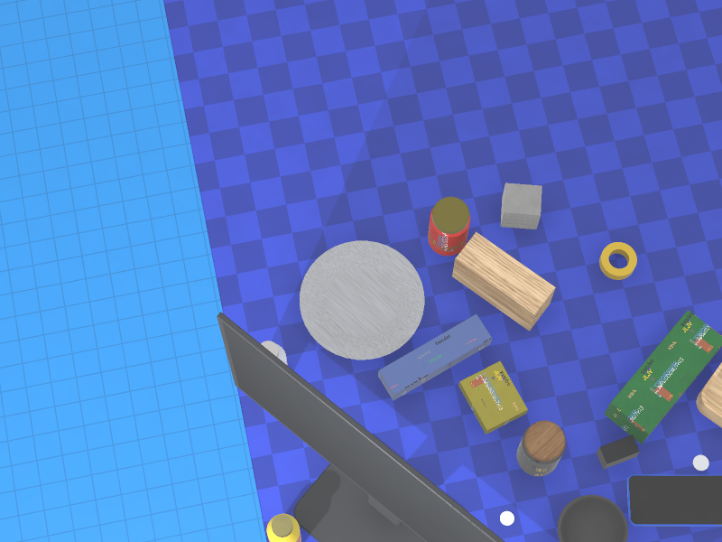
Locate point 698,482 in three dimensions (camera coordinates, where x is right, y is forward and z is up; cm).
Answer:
(50.3, 246.8, -31.6)

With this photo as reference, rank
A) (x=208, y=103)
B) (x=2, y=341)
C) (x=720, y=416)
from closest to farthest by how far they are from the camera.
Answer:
(x=720, y=416), (x=208, y=103), (x=2, y=341)

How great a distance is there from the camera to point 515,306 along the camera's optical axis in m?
2.50

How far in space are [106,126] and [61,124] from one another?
99 millimetres

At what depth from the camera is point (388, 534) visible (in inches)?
96.07

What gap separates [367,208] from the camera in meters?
2.62

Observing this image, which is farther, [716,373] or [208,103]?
[208,103]

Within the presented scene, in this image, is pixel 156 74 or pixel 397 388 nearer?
pixel 397 388

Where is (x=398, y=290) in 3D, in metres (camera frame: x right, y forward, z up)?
(0.058, 2.567, -0.030)

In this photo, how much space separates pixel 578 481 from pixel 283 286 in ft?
1.77

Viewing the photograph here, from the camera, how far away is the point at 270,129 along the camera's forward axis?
8.732 ft

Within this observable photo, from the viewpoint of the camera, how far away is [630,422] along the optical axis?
8.034 feet

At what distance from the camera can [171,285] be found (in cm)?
351.0

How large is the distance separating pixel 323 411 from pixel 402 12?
89.7cm

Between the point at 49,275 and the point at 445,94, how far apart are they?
119.4cm

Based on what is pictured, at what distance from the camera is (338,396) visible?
251.8 centimetres

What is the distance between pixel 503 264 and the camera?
2.50 meters
